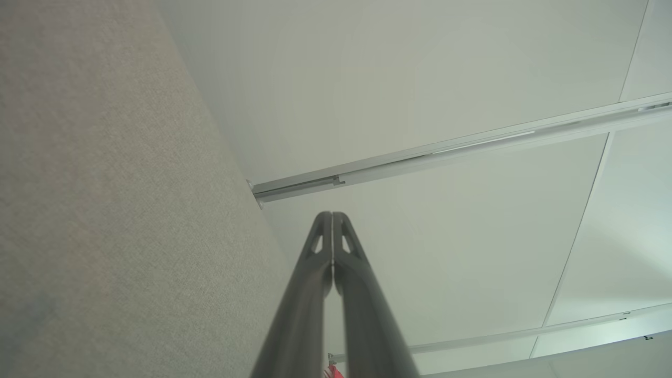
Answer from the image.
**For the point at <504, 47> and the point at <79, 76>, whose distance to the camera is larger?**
the point at <504, 47>

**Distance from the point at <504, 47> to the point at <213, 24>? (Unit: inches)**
around 24 inches

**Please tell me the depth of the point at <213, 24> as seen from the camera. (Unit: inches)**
around 21 inches

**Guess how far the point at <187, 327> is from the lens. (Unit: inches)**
around 9 inches

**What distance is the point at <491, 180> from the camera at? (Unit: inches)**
around 28 inches

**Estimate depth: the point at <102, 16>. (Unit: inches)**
around 8 inches

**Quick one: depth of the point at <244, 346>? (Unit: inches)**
around 12 inches

